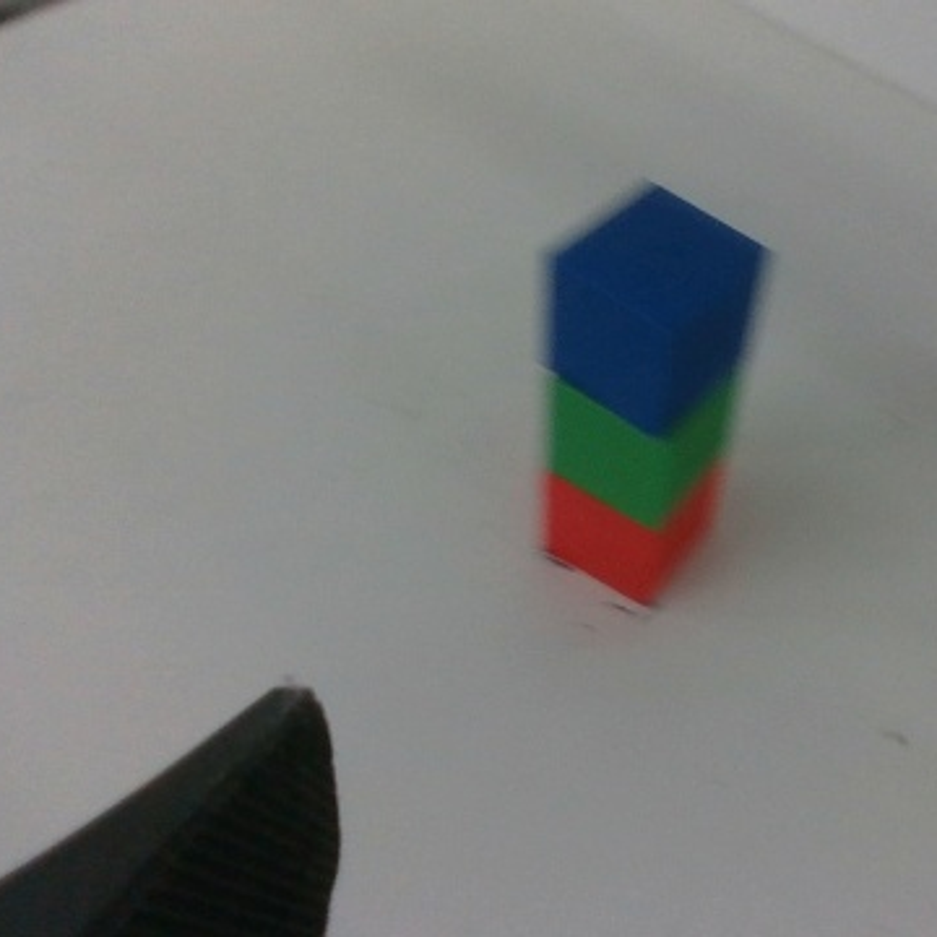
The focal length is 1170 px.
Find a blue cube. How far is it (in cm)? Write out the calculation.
Location: (657, 274)
Endpoints: (593, 399), (701, 211)
Size in the image = √((701 - 593)² + (399 - 211)²) = 217 px
Physical size ≈ 6.9 cm
Depth = focal length · physical size / size in the image = 1170 · 6.9 / 217 = 37.2 cm
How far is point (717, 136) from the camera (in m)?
0.660
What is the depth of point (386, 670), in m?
0.436
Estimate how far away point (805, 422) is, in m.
0.531
